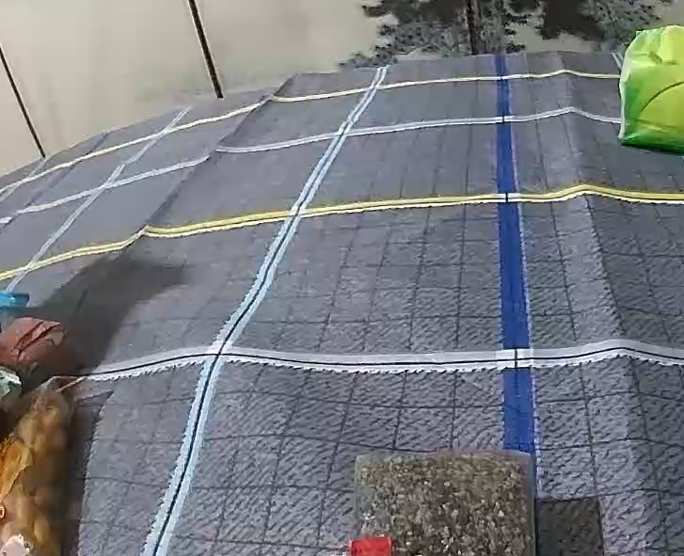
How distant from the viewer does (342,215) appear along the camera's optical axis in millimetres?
282

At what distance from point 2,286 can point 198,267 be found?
18.2cm

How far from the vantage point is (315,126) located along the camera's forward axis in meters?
0.411

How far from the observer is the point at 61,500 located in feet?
0.569

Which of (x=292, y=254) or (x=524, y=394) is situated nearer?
(x=524, y=394)

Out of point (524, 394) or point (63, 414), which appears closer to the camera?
point (524, 394)

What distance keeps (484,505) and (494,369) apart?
75mm

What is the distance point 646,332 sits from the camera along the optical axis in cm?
17.1

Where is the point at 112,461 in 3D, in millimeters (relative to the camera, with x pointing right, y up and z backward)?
(-82, -59, -185)

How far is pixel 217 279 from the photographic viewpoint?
263 mm

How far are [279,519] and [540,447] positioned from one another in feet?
0.245

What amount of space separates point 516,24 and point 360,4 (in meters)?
0.267

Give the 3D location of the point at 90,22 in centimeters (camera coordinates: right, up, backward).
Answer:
(-53.1, 55.9, -105.1)

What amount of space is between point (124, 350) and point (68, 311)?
0.072 meters

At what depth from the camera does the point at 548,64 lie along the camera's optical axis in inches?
17.46

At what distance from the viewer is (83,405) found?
215 mm

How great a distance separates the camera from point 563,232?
22.8 cm

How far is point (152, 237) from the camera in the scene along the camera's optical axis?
324 millimetres

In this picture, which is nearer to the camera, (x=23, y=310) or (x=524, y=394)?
(x=524, y=394)

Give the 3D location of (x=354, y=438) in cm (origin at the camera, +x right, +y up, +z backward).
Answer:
(0.3, -4.7, -16.5)

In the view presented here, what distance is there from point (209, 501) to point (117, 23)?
115.9 centimetres

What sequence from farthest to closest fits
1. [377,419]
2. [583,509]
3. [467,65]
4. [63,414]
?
[467,65], [63,414], [377,419], [583,509]

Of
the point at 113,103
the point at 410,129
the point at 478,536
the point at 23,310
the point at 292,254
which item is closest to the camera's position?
the point at 478,536
